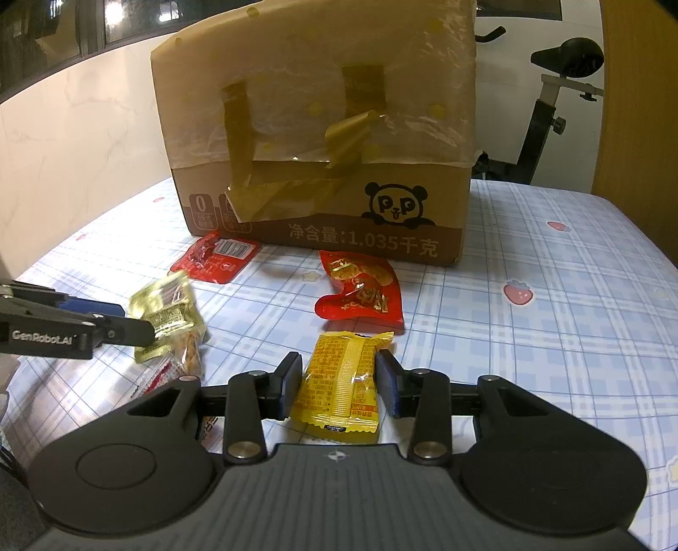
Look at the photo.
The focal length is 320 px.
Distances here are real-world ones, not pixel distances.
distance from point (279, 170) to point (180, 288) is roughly 4.6 inches
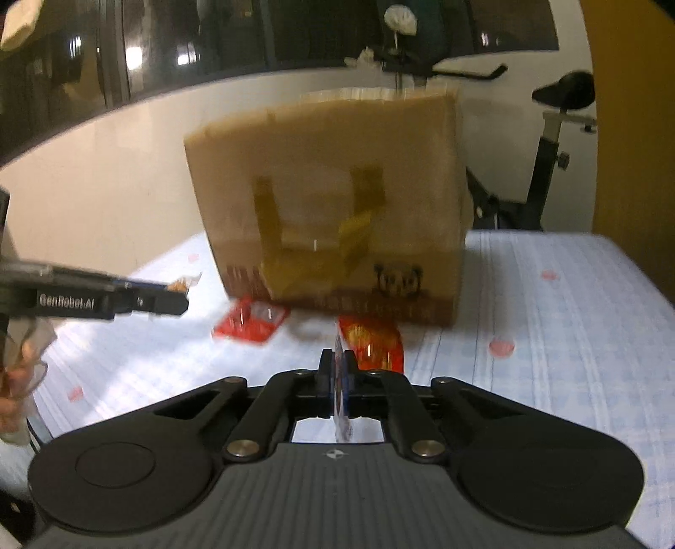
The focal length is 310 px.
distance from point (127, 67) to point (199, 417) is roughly 59.5 inches
